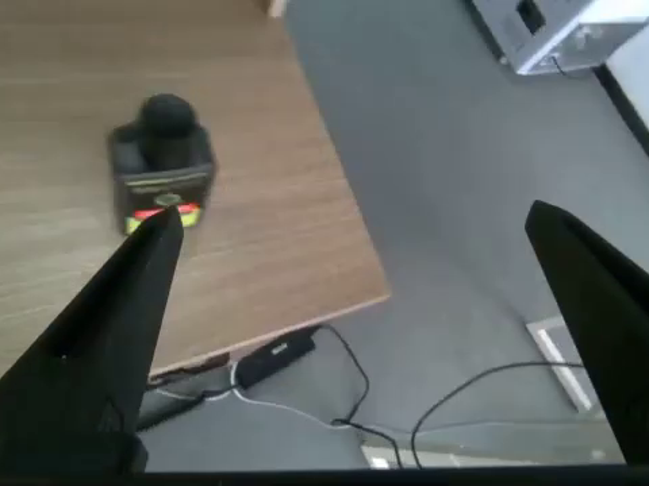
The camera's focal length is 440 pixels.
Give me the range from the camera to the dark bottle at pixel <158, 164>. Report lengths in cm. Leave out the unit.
26
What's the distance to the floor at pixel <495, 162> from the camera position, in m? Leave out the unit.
1.71
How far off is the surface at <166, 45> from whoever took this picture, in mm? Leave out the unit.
414
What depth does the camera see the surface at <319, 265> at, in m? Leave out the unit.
0.41
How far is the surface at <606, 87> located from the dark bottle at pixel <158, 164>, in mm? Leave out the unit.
2650
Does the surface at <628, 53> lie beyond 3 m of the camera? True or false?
False
